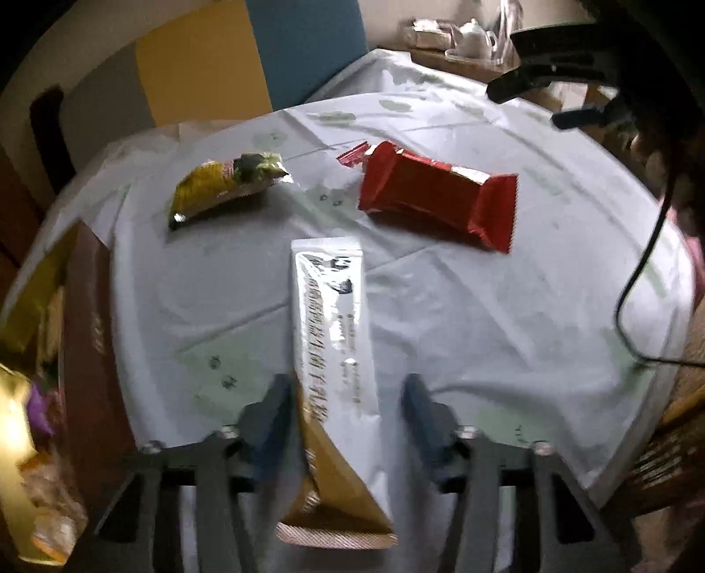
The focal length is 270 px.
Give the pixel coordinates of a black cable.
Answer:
[630,284]

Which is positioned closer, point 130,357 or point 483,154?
point 130,357

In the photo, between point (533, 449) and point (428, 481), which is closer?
point (533, 449)

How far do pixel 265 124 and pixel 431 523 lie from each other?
1.423ft

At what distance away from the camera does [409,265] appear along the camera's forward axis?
16.4 cm

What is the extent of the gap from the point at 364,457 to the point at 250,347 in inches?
3.22

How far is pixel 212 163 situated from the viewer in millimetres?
199

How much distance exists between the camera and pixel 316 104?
0.33 m

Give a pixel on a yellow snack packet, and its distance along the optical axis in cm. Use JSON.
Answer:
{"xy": [225, 185], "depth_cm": 19.0}

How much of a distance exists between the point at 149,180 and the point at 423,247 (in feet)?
1.15

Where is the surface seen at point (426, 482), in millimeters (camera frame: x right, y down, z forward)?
(37, 79, 100)

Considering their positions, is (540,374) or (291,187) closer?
(540,374)

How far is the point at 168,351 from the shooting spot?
0.14 m

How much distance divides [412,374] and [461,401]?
29 mm

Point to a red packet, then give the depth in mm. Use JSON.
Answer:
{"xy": [436, 194], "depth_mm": 171}

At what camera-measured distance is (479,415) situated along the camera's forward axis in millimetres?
113

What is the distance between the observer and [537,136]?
10.90 inches

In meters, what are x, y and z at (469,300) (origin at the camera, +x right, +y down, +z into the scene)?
(0.072, -0.004, 0.147)

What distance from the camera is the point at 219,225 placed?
0.20 metres

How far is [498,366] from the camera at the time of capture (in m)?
0.12
